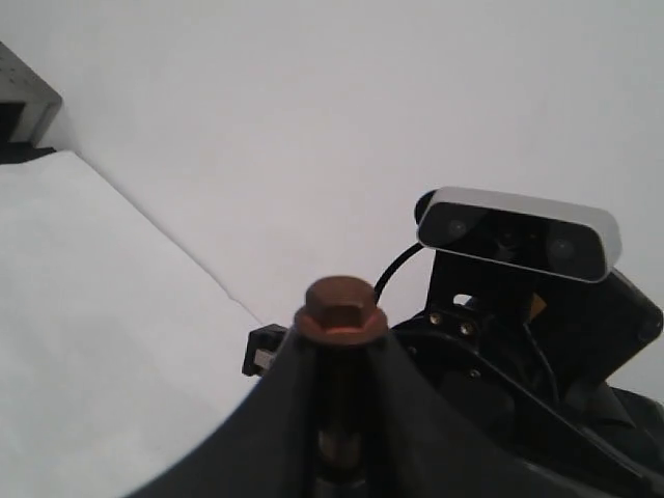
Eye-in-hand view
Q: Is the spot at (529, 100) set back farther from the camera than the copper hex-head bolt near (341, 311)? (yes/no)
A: Yes.
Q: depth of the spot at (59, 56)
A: Around 682 millimeters.
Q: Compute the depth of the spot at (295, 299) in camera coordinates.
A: Around 691 millimeters.
